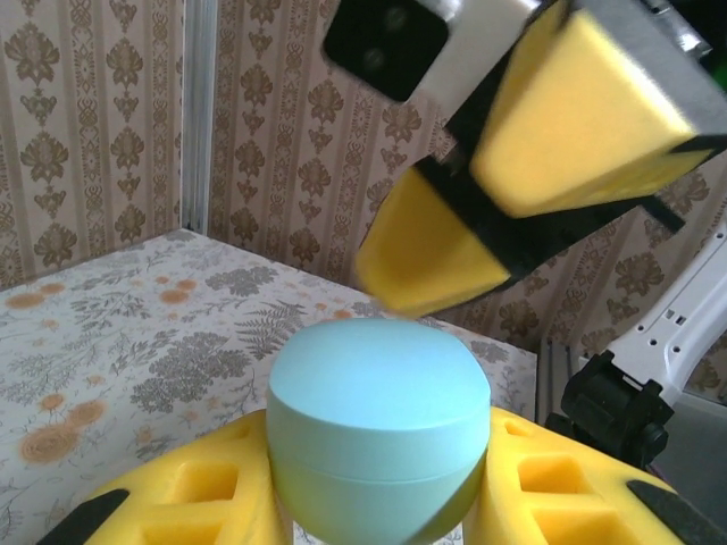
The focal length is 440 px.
I need to know which of the case seen at x=381, y=420 and pixel x=170, y=300 is farther from the camera. -> Looks like pixel x=170, y=300.
Given pixel x=593, y=273 and pixel x=450, y=219, return the one farther from the camera. -> Farther: pixel x=593, y=273
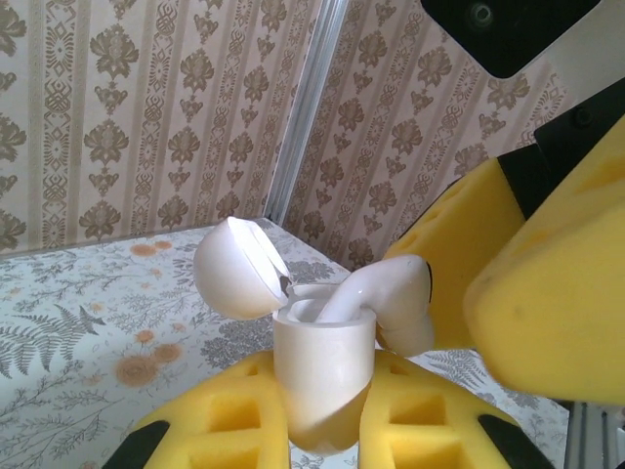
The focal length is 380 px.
I need to know which of the open white charging case seen at x=322, y=367 and pixel x=270, y=200 is farther from the camera. -> Looks like pixel x=270, y=200.
Given pixel x=159, y=324 and pixel x=265, y=424, return the one farther from the camera. -> Farther: pixel x=159, y=324
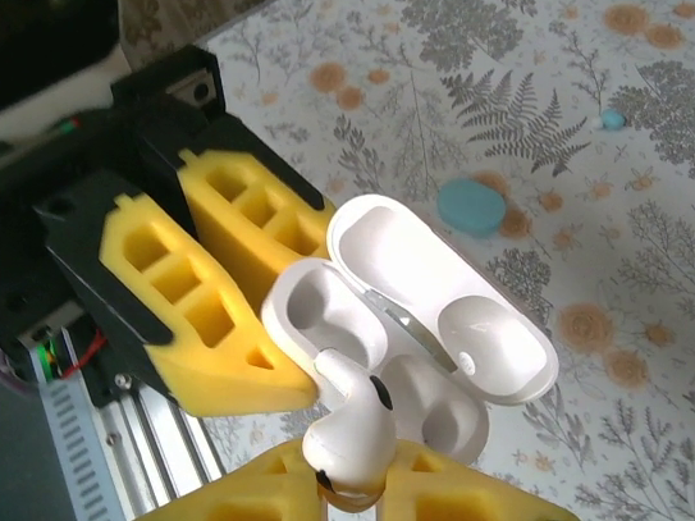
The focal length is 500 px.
I need to know which of the open case seen at x=442, y=336 and the white earbud seen at x=352, y=433 is farther from the camera. -> Looks like the open case.
Given pixel x=620, y=254 and pixel x=460, y=0, return the one farther from the camera. -> Farther: pixel x=460, y=0
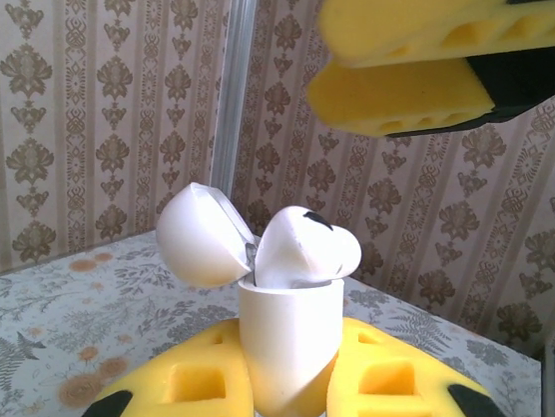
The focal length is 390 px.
Given pixel x=302, y=194 and the white charging case seen at x=288, y=345, return the one farther from the camera. -> Farther: pixel x=302, y=194
